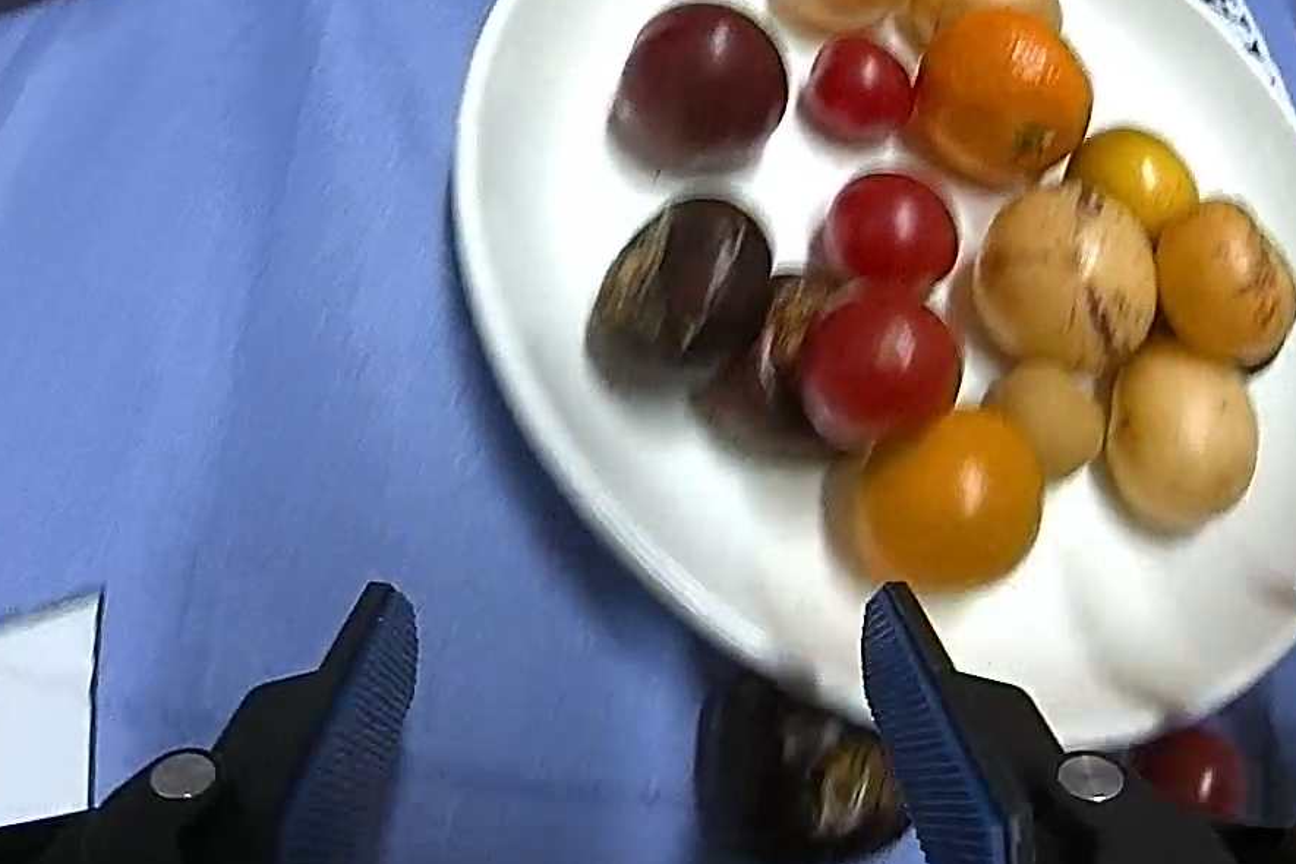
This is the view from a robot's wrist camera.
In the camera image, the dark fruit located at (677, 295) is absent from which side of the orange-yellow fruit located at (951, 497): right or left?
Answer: right
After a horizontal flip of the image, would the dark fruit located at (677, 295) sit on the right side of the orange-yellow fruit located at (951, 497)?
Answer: yes
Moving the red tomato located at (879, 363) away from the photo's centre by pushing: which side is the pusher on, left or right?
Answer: left
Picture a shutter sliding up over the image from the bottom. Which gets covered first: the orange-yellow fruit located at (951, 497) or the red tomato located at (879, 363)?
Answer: the orange-yellow fruit
